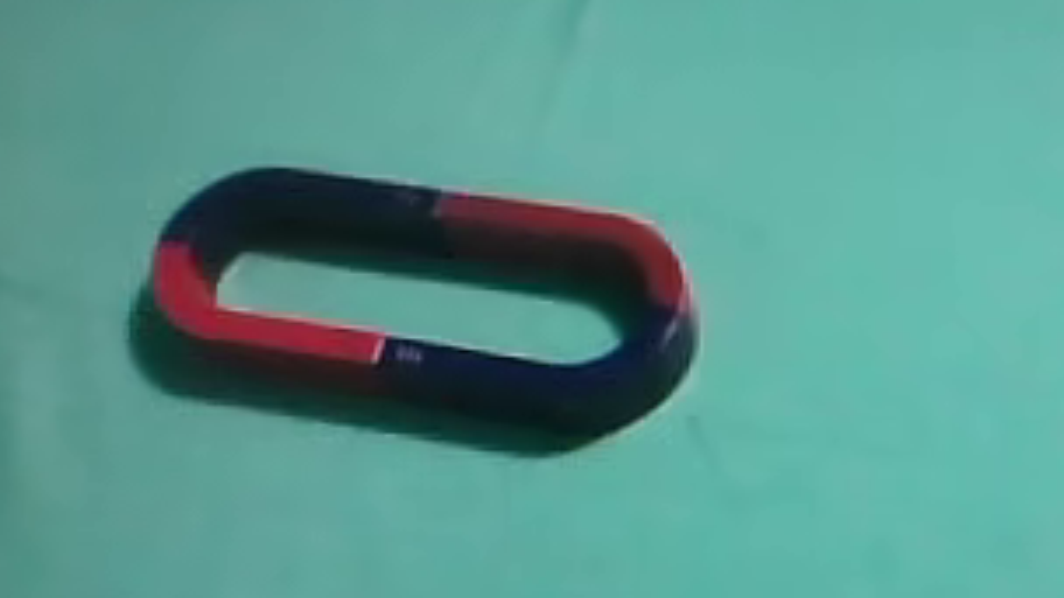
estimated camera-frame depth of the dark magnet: 460 millimetres
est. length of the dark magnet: 154 millimetres
